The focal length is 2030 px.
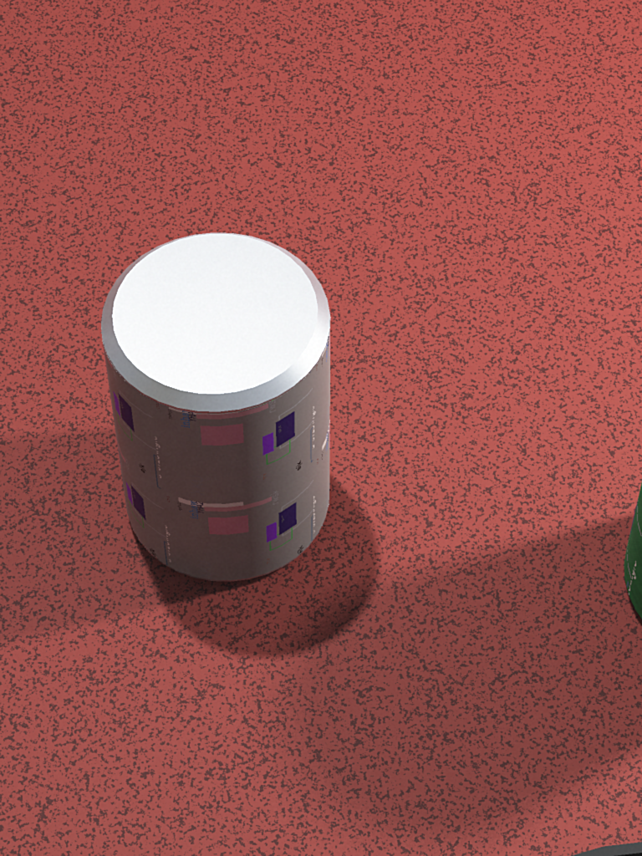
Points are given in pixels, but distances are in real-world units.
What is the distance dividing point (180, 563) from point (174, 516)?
3.1cm

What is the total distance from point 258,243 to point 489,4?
275mm

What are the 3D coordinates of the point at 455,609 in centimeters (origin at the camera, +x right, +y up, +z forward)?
(4.7, -6.4, 71.4)

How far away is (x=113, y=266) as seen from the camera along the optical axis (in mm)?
806

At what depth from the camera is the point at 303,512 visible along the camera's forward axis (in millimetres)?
703

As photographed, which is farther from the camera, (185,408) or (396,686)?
(396,686)

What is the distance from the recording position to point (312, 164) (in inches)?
32.99

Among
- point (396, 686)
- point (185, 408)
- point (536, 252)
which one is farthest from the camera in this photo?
point (536, 252)

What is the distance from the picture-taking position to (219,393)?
632 millimetres

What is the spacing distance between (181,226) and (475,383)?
140 millimetres

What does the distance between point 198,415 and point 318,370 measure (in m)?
0.04

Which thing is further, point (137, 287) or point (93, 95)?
point (93, 95)

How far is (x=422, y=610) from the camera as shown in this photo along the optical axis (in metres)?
0.71

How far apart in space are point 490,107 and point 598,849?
0.40 metres

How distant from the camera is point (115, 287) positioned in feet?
2.17

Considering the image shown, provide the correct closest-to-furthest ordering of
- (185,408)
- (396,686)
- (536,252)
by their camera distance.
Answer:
(185,408)
(396,686)
(536,252)

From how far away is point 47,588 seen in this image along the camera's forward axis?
0.72 m

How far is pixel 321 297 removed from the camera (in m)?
0.66

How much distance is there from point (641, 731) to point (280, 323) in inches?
7.34

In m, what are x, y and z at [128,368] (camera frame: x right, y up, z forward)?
(-0.061, 0.019, 0.640)

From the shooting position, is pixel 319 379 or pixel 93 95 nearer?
pixel 319 379

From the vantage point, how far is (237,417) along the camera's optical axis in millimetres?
637

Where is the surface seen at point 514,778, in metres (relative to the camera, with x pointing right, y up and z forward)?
(0.065, -0.117, 0.676)
